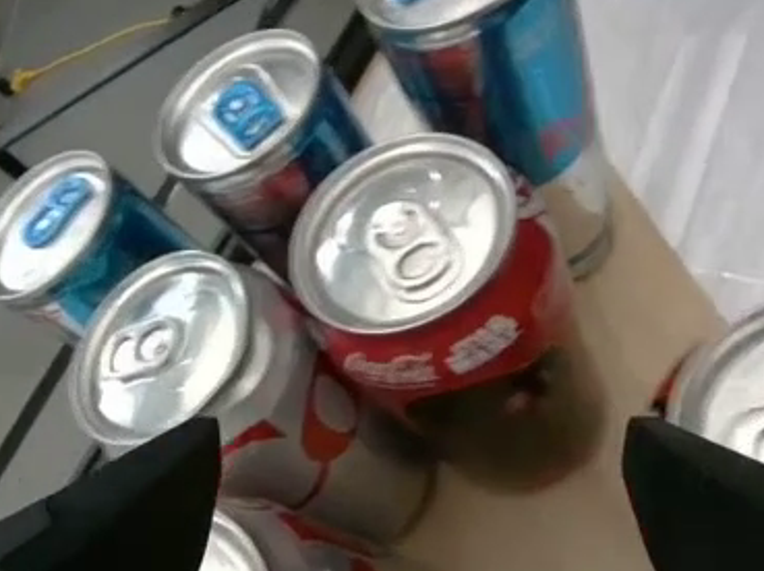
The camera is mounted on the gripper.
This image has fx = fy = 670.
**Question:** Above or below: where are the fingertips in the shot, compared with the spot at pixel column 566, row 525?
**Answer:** The fingertips appear above the spot at pixel column 566, row 525 in the shot.

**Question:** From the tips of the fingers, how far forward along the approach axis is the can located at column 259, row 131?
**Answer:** The approach depth from the fingertips to the can located at column 259, row 131 is about 0.079 m.

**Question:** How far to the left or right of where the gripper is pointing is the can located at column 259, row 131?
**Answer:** For the fingers to line up with the can located at column 259, row 131, the hand should shift 0.035 m left.

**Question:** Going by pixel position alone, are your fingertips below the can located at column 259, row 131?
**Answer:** Yes.

